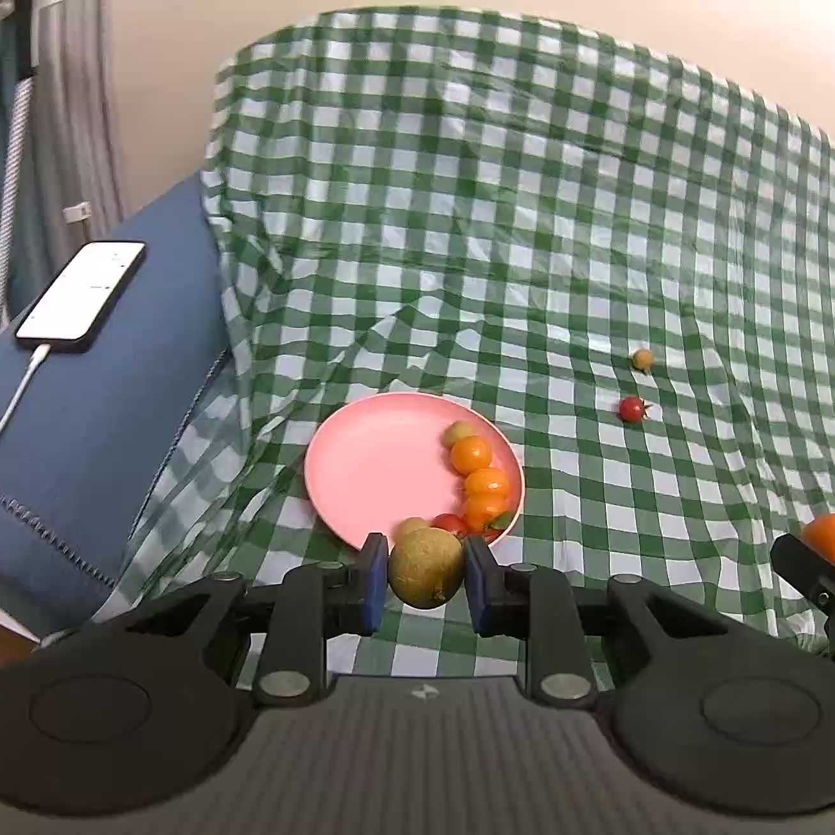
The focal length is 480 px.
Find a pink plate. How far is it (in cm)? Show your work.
Position in the image: (377, 467)
Edges: (304, 474), (520, 463)
Size in pixels = √((520 - 304)² + (474 - 463)²) = 216 px
Actual size ≈ 19.9 cm
Depth = focal length × actual size / size in pixels = 480 × 19.9 / 216 = 44.2 cm
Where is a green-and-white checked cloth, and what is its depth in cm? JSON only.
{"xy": [467, 207], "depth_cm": 62.6}
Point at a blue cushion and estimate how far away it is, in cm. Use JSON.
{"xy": [74, 465], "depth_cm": 25.5}
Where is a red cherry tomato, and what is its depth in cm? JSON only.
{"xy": [631, 410], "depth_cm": 52.6}
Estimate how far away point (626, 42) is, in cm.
51.0
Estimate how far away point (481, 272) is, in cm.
65.2
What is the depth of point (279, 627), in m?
0.074
